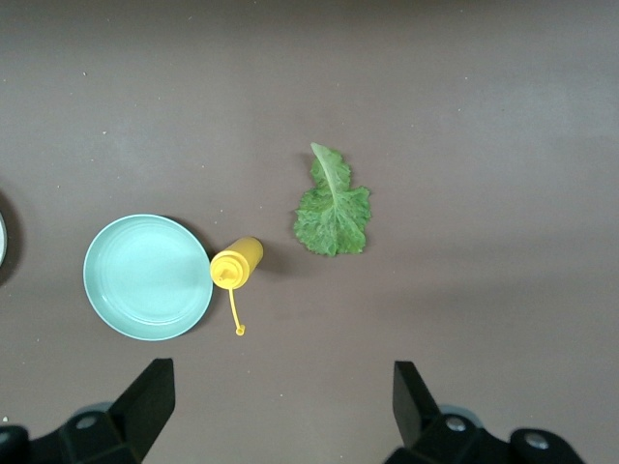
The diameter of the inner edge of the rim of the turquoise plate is 7.3in.
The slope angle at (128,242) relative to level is 7 degrees.
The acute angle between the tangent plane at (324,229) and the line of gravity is 76 degrees.
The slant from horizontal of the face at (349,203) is 23 degrees.
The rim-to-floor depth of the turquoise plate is 0.7in.
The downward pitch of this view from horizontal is 82 degrees.
